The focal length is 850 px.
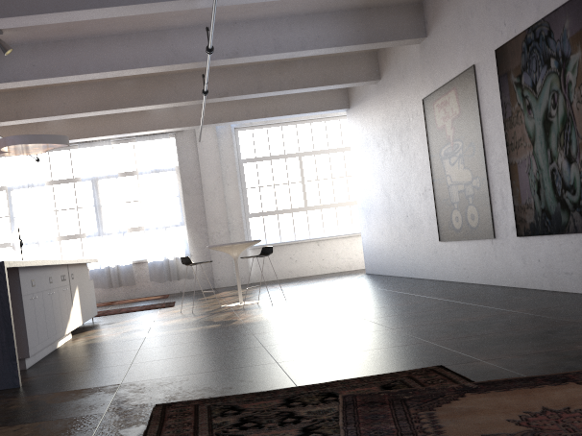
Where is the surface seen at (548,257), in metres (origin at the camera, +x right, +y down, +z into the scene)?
(2.68, 0.42, 8.96)

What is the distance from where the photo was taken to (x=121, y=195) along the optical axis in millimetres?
19970

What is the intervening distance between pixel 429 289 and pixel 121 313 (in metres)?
5.62

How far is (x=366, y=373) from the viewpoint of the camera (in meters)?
5.05

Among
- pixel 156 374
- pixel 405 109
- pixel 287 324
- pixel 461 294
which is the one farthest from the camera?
pixel 405 109

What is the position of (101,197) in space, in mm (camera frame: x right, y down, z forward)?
(-4478, -486, 19935)

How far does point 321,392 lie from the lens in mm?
4496

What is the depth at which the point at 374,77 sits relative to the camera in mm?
15063

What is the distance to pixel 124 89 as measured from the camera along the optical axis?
47.7 feet

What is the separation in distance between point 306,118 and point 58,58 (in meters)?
9.83

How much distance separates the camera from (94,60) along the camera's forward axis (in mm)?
11641

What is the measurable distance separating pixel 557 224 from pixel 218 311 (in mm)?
5068

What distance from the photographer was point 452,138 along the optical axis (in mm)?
11565

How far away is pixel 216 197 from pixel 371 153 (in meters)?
4.99

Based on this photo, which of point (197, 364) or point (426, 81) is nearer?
point (197, 364)

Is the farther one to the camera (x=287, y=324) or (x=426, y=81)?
(x=426, y=81)

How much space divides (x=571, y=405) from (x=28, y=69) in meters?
9.75

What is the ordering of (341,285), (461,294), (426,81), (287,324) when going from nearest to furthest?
1. (287,324)
2. (461,294)
3. (426,81)
4. (341,285)

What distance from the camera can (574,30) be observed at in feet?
25.9

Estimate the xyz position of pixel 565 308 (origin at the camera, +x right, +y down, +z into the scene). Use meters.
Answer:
(2.28, 0.76, 7.17)

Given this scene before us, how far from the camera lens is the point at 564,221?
8501 mm

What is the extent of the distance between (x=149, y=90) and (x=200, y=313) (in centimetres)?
454
